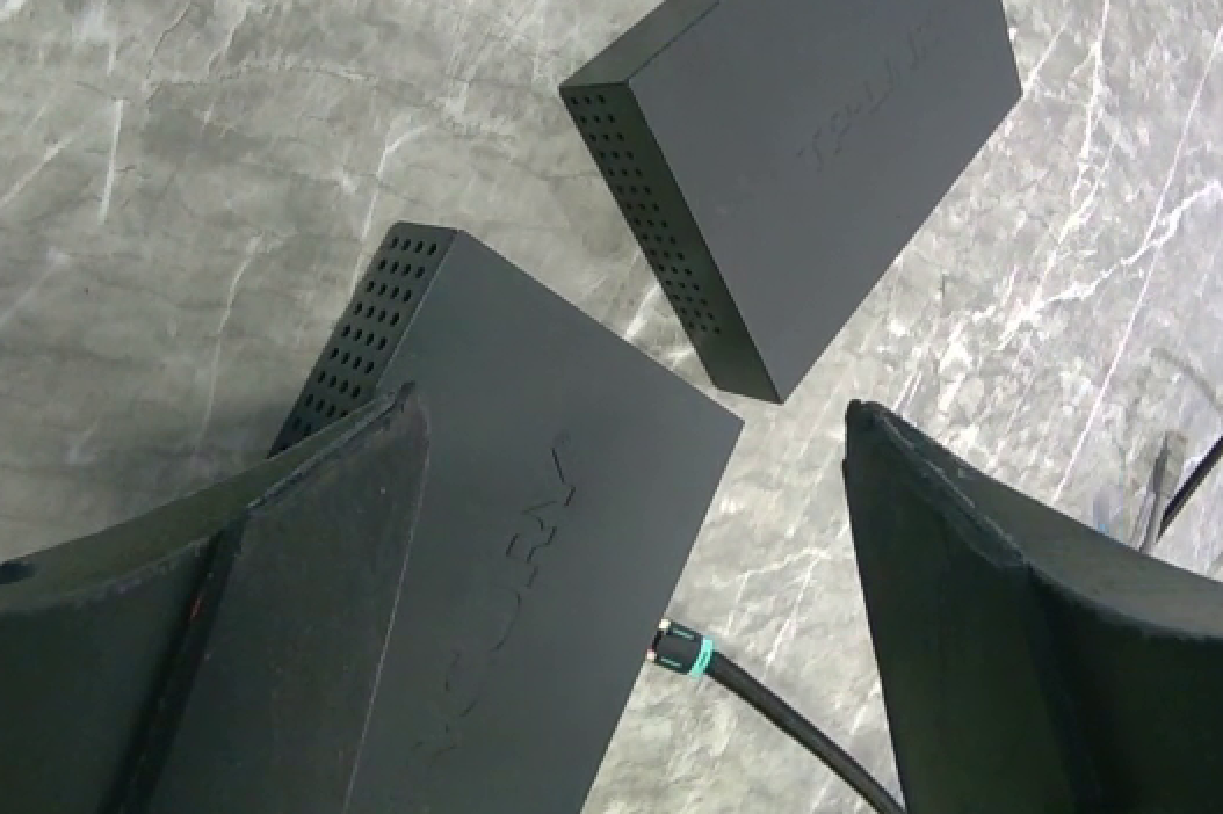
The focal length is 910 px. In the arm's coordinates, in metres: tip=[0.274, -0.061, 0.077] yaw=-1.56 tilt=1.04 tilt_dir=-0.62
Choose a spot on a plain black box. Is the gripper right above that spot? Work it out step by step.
Plain black box: pixel (778, 126)
Spot straight below the gripper: (489, 379)
Offset right in the image ≈ 0.085 m
Offset up in the image ≈ 0.055 m
Image right, in the arm's axes = (cos(yaw), sin(yaw)) = (cos(-1.56), sin(-1.56)) = (0.011, -1.000)
Image up, in the arm's axes = (-sin(yaw), cos(yaw)) = (1.000, 0.011)
Move = offset right × image right + offset up × image up = 0.085 × (0.011, -1.000) + 0.055 × (1.000, 0.011) = (0.056, -0.084) m
New position = tip + move = (0.274, -0.061) + (0.056, -0.084) = (0.330, -0.145) m
Length of the move = √(0.056² + (-0.084)²) = 0.101 m
Lined up (within 0.02 m)? 0.101 ≥ 0.02, so no
